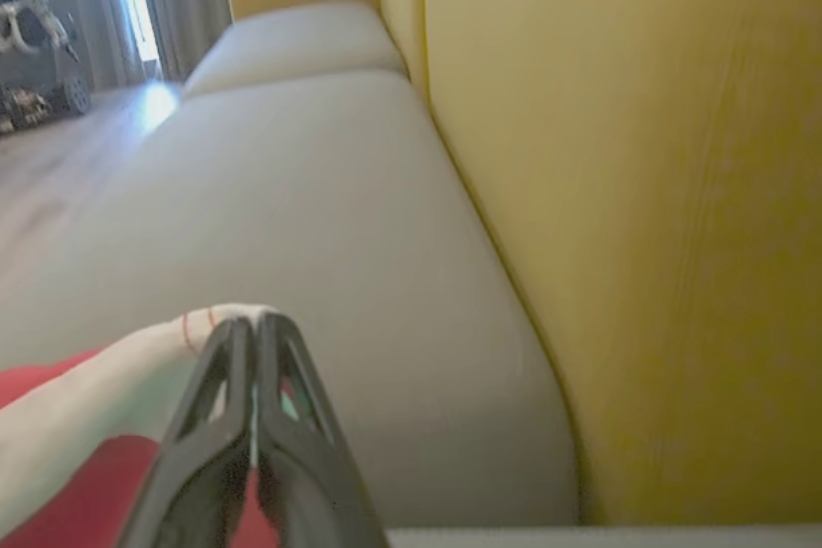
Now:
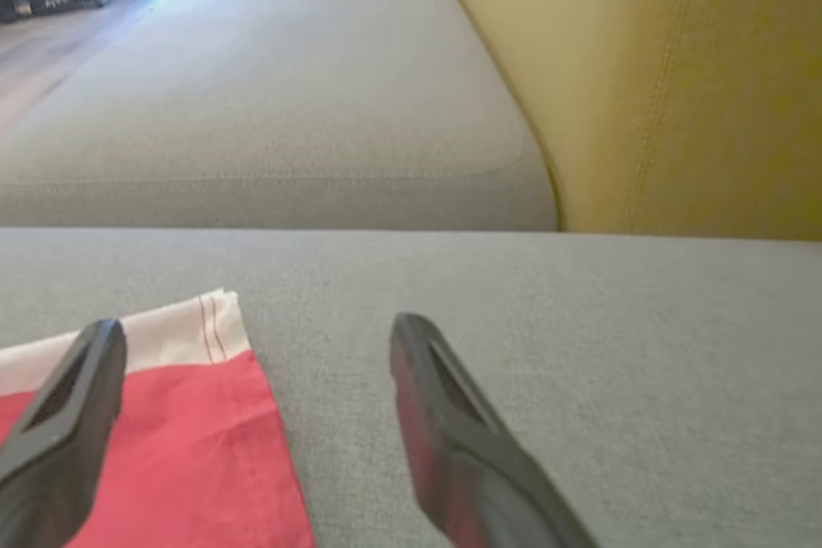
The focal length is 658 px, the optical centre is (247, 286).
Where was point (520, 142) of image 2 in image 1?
[522, 357]
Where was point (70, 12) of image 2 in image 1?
[50, 124]
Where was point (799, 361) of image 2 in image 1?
out of view
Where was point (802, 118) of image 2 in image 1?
out of view
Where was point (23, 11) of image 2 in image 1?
[4, 128]
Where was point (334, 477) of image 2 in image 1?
out of view
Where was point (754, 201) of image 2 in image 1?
[795, 450]
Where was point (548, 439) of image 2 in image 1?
out of view
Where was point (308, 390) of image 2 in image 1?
out of view
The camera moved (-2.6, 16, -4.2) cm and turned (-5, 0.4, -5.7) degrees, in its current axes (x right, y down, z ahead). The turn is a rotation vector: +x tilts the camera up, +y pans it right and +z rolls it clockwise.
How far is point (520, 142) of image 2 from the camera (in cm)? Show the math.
In image 1: (522, 357)
Lens distortion: small
With the camera's turn undone = (522, 357) rotated by (5, -0.4, 5.7) degrees = (509, 326)
Shift in y = 326 − 142 = 184 px
Pixels from centre = 326 − 286 = 40 px
Depth = (focal length × move down − pixels from centre × move ahead) / shift = (658 × 16 − 40 × (-4.2)) / 184 = (10528 − (-168)) / 184 = 10696 / 184 = 58.1 cm
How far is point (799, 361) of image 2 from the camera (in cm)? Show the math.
In image 1: out of view, so can't triangulate
Depth ≈ 25.8 cm
